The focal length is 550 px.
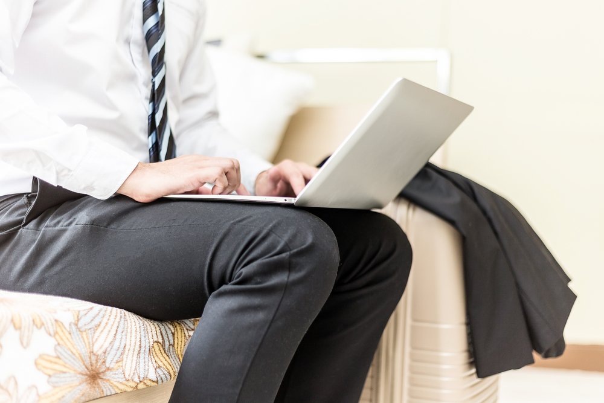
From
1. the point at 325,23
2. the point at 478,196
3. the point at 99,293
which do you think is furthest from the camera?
the point at 325,23

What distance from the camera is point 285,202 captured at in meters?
0.63

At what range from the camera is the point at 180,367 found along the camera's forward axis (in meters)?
0.57

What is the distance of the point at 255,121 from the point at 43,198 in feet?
2.45

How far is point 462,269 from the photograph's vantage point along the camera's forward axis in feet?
3.10

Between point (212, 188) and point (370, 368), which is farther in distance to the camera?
point (370, 368)

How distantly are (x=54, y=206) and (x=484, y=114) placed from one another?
1.34 meters

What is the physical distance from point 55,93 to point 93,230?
0.75 ft

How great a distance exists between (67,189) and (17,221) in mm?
81

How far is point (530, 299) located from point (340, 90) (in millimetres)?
1038

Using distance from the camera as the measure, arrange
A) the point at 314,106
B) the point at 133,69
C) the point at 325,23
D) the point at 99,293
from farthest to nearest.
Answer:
the point at 325,23, the point at 314,106, the point at 133,69, the point at 99,293

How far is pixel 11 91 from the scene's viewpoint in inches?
24.4

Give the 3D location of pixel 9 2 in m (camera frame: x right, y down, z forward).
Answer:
(-0.34, -0.23, 0.65)

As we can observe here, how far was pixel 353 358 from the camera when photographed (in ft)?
2.64

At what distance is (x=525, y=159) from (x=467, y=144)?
0.17 meters

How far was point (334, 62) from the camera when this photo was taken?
1.72 metres

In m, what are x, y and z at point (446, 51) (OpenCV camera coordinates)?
(0.42, -0.44, 1.60)

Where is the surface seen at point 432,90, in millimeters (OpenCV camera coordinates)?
(162, -138, 680)

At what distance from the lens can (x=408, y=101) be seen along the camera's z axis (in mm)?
644

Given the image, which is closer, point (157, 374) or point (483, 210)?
point (157, 374)

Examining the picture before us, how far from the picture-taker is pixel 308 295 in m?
0.58

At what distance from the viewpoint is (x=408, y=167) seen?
0.83 m

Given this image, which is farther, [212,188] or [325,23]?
[325,23]
